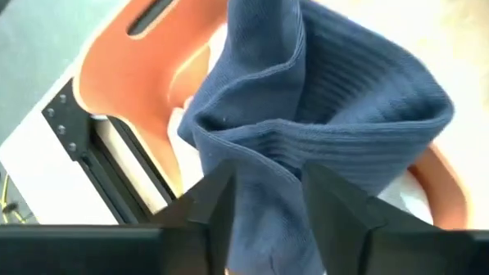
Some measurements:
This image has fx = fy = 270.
Tell me whether the blue ribbed cloth seen at (x=340, y=127) is left or right of the end effector.
Options: right | left
right
What's the distance to the blue ribbed cloth seen at (x=340, y=127) from the camera position?
Options: 4.8 cm | 14.8 cm | 10.1 cm | 7.0 cm
10.1 cm
Please tell me how far I should go up or down in the end effector's frame to center on the blue ribbed cloth seen at (x=340, y=127).
Options: up by 2.1 cm | down by 2.1 cm
up by 2.1 cm
